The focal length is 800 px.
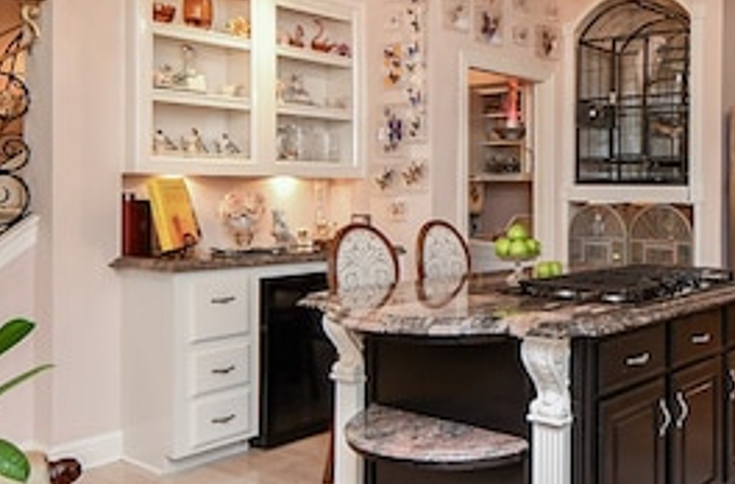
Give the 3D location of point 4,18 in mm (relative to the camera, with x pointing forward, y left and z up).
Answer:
(6586, 2553, 1666)

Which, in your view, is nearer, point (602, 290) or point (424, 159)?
point (602, 290)

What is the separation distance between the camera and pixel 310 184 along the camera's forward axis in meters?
5.26

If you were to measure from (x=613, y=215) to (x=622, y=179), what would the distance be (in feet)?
0.95

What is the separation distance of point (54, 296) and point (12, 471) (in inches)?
105

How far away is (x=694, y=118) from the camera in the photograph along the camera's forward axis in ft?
15.6

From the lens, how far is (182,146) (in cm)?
472

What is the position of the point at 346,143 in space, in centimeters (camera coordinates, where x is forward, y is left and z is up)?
(518, 9, 63)

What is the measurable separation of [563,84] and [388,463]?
360 centimetres

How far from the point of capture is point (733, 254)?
182 inches

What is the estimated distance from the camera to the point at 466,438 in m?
2.61

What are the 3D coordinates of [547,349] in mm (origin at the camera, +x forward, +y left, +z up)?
(2346, -543, -322)

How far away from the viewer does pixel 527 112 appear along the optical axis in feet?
18.5

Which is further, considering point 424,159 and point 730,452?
point 424,159

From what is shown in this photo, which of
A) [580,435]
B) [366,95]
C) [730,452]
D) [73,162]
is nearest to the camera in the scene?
[580,435]

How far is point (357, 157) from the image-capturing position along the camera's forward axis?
511 centimetres

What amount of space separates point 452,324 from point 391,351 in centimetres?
62

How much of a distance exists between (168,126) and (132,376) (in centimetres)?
136

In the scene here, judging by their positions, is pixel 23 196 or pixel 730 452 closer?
pixel 730 452

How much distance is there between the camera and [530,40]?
17.6 feet

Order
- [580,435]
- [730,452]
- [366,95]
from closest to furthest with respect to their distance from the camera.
[580,435], [730,452], [366,95]

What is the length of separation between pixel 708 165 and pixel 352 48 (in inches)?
93.6

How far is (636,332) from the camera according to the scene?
2.56 meters
